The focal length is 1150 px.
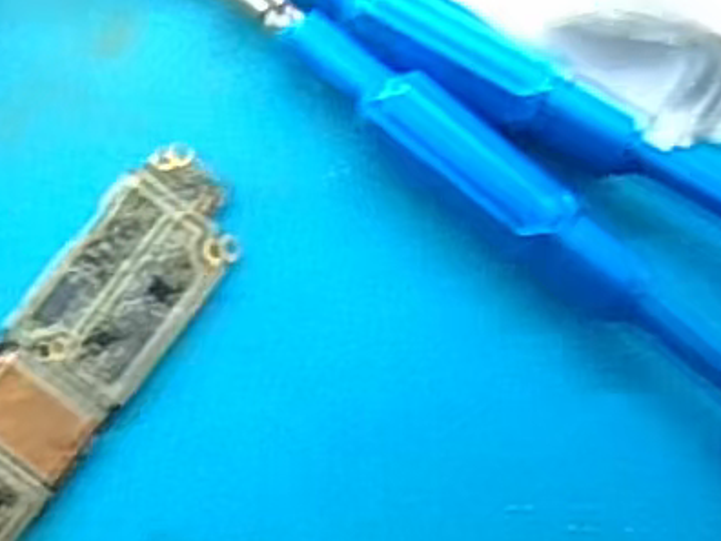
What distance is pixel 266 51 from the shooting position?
0.521 feet

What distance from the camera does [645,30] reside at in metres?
0.17

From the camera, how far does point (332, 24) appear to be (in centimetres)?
15.7

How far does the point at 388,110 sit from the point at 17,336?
0.191 ft

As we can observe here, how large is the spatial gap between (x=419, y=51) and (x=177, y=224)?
0.133 feet

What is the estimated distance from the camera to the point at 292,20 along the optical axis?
157mm

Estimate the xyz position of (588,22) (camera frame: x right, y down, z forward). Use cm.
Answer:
(3.3, -3.6, 16.7)

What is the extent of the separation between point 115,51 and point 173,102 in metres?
0.01

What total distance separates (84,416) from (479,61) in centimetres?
7.2

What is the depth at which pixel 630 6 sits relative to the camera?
0.543ft

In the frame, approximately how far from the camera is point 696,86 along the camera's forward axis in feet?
0.56

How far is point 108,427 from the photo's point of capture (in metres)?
0.15

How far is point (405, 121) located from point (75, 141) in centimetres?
4.6

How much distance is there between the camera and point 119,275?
153mm

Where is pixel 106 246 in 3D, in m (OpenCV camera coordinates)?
(-0.034, -0.003, 0.153)

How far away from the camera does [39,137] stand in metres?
0.16

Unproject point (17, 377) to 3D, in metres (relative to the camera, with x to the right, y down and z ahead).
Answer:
(-0.045, 0.014, 0.148)
